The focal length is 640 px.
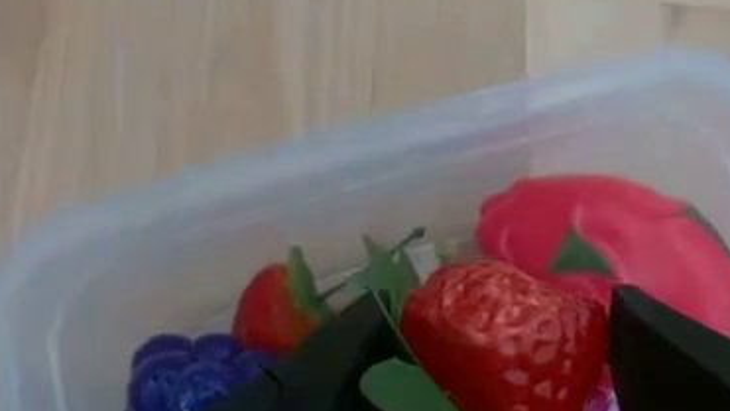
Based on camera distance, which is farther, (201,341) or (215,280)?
(215,280)

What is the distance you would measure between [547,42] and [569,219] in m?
0.08

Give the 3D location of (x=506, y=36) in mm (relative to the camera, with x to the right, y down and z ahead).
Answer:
(44, -52, 192)

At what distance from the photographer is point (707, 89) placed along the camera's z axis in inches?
7.48

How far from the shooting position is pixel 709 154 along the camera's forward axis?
18.5 centimetres

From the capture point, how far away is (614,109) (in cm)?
18.7

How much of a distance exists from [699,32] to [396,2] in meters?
0.10

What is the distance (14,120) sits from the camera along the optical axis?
0.18 m

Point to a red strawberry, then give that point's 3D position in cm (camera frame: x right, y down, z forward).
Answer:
(504, 358), at (1.9, 2.1, 8.4)

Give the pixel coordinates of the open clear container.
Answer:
[63, 292]

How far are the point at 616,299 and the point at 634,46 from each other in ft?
0.41

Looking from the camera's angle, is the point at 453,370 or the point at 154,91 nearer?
the point at 453,370

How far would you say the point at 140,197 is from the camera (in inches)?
6.91

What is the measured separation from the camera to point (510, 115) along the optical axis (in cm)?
18.5

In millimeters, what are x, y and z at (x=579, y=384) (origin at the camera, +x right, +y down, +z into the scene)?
(31, 26, 88)

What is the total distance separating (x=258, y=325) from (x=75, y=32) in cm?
10.4

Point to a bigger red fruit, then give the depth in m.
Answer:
(612, 244), 0.130 m

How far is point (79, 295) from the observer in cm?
17.0

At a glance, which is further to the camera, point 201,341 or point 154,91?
point 154,91

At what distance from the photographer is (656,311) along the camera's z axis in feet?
0.29
